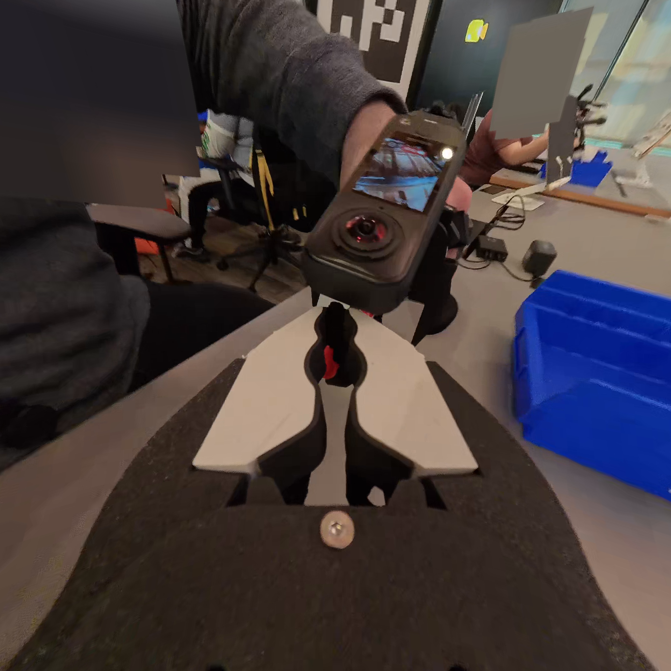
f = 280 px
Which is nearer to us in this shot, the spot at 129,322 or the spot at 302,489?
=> spot at 302,489
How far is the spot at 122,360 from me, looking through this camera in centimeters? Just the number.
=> 31.5
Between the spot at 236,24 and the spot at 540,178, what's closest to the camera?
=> spot at 236,24
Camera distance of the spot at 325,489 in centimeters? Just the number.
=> 23.1
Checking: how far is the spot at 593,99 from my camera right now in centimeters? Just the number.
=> 325.6
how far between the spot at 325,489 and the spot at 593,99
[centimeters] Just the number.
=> 512.5
